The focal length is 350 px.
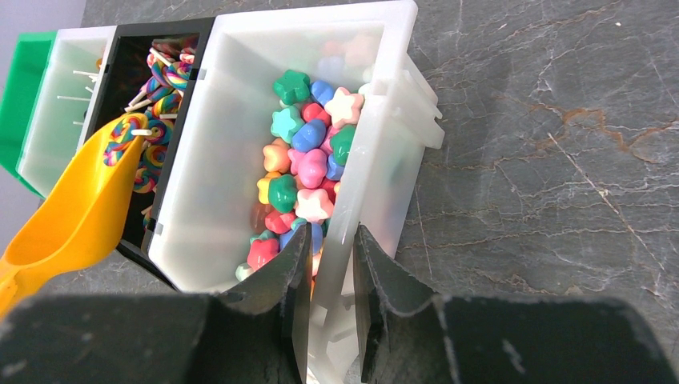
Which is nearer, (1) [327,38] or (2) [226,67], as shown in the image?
(1) [327,38]

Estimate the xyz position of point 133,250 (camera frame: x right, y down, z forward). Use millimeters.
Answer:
(-157, 44, 264)

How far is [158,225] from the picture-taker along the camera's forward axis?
0.192m

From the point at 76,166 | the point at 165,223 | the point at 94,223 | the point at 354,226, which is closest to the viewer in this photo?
the point at 354,226

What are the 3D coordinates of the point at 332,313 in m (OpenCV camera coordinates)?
(-0.002, 0.045, 0.129)

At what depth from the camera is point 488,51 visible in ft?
0.620

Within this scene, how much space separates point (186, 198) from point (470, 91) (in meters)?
0.169

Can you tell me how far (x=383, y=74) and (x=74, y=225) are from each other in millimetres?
232

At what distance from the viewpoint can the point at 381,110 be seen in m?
0.130

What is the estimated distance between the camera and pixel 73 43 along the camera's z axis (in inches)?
12.54

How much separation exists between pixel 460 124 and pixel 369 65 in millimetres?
60

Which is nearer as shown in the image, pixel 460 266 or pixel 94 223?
pixel 460 266

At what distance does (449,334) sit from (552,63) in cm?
18.1

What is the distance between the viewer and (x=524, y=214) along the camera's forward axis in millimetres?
168

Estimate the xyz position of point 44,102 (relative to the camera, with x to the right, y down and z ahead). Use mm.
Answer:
(-274, -85, 320)

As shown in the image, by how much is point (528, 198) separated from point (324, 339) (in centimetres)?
11.7

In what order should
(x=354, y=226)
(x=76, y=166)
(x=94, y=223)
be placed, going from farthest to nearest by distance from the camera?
(x=76, y=166), (x=94, y=223), (x=354, y=226)

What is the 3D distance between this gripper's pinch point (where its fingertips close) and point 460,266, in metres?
0.075

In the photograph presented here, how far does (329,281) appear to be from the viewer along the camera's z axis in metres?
0.130

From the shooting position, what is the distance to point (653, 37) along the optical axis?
15.2cm

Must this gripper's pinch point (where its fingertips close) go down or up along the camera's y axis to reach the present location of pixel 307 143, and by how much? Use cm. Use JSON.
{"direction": "up", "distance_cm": 4.6}

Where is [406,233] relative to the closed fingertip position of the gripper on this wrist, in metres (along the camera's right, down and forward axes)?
(0.041, 0.006, 0.049)

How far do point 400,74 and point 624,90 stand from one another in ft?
0.354

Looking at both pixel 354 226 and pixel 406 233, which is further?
pixel 406 233

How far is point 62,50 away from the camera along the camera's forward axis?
32.0cm

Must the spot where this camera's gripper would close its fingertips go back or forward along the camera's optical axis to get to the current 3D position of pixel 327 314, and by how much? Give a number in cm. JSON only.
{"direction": "back", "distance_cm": 2.0}

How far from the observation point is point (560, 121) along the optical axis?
0.166 metres
